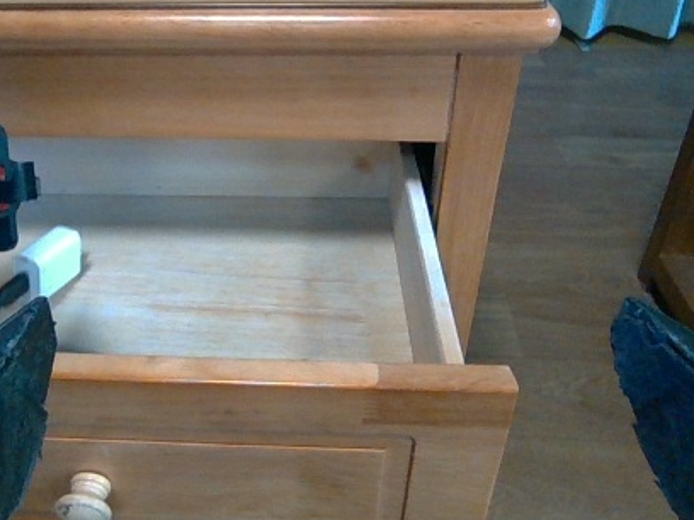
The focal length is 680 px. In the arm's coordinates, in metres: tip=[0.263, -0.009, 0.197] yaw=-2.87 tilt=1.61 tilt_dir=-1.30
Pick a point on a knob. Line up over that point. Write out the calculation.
Knob: at (82, 510)
Where the gripper would land: below the image
Gap right in the image: about -0.096 m
Gap up in the image: about 0.109 m
Image right, in the arm's axes = (cos(yaw), sin(yaw)) = (cos(-2.87), sin(-2.87)) = (-0.963, -0.268)
Image up, in the arm's axes = (-sin(yaw), cos(yaw)) = (0.268, -0.963)
Move = gap right * image right + gap up * image up = -0.096 * (-0.963, -0.268) + 0.109 * (0.268, -0.963) = (0.122, -0.079) m
Goal = tip + move = (0.263, -0.009) + (0.122, -0.079) = (0.385, -0.088) m
Length of the move = sqrt(0.122^2 + (-0.079)^2) = 0.145 m
Lined up to begin with (within 0.02 m)? 0.145 >= 0.02, so no
